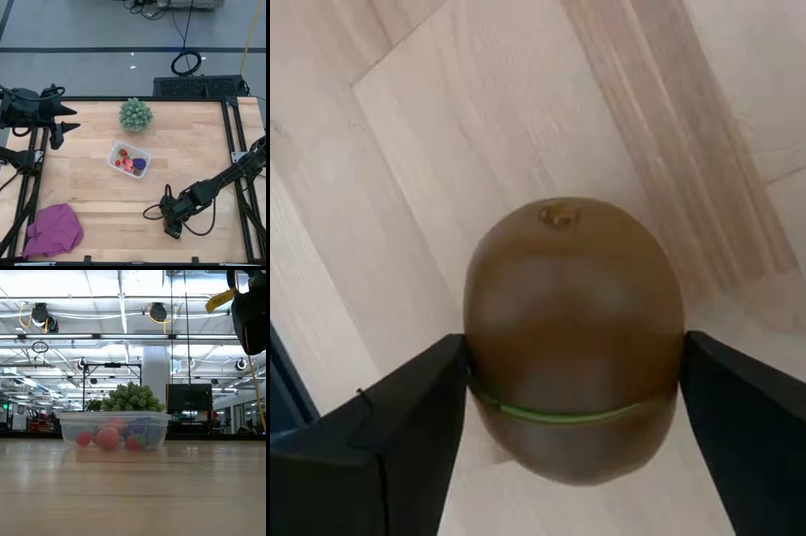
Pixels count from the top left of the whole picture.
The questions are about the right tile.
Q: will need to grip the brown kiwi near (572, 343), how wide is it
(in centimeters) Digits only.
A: 4.6
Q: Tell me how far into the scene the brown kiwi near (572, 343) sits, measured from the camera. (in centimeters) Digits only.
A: 9.5
